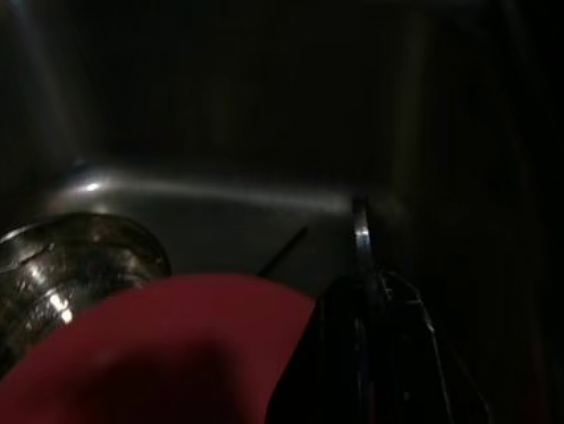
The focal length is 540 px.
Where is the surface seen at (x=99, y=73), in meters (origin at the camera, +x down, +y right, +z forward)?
(-0.103, -0.135, 0.415)

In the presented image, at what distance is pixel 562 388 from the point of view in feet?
0.53

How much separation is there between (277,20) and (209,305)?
8.44 inches

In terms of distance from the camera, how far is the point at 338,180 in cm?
43.6

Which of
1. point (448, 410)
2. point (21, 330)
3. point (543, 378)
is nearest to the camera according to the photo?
point (448, 410)

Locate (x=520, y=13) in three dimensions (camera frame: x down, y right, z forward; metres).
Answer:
(-0.112, 0.134, 0.299)

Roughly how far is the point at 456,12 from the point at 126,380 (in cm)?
28.4

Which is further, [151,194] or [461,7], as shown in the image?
[151,194]

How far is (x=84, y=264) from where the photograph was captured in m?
0.35

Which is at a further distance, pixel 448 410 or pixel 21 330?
pixel 21 330

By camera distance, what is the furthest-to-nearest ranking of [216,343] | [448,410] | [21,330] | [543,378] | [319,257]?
[319,257] > [21,330] > [216,343] > [543,378] > [448,410]

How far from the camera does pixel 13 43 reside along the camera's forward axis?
38.9 centimetres

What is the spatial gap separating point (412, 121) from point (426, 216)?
0.226ft

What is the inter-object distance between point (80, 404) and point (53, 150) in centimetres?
26.1

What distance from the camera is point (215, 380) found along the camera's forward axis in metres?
0.23

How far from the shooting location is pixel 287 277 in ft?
1.31

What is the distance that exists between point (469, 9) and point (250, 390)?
0.856ft

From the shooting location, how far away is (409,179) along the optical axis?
15.95 inches

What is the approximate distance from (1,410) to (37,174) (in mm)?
248

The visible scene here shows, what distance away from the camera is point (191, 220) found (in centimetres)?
44.1

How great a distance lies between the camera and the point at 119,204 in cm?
44.9

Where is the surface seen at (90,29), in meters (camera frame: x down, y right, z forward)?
(-0.129, -0.135, 0.397)

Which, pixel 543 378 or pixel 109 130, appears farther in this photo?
pixel 109 130
